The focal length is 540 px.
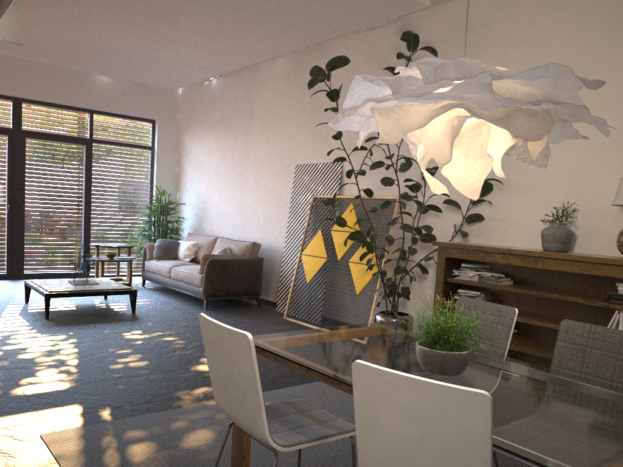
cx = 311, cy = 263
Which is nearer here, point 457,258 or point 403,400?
point 403,400

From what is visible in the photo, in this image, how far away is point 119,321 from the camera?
613cm

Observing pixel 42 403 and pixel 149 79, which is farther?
pixel 149 79

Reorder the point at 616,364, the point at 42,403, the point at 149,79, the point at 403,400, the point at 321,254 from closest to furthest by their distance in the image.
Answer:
1. the point at 403,400
2. the point at 616,364
3. the point at 42,403
4. the point at 321,254
5. the point at 149,79

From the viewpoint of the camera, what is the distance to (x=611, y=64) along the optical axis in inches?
166

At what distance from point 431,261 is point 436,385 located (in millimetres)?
4235

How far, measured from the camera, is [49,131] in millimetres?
8940

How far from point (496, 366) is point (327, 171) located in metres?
4.73

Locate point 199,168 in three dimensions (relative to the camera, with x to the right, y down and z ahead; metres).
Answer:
(-1.99, -1.68, 9.57)

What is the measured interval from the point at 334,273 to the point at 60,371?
3.17 meters

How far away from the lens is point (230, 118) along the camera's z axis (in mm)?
8722

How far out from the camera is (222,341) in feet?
6.74

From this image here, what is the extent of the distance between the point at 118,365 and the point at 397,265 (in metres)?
2.79

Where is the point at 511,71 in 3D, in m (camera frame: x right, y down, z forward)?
(0.70, -0.67, 1.87)

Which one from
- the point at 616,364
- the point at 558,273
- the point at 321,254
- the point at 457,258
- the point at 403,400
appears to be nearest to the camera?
the point at 403,400

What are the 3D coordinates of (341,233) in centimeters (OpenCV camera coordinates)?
(35, -36, 642)

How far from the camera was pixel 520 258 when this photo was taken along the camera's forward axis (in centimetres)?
436

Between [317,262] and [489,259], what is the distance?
251 cm

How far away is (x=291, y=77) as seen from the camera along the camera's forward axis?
24.4 feet

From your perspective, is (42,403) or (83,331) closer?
(42,403)

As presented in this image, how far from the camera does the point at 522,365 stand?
2494mm

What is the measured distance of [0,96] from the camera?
27.5 feet

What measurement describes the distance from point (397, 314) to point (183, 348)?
2192 millimetres
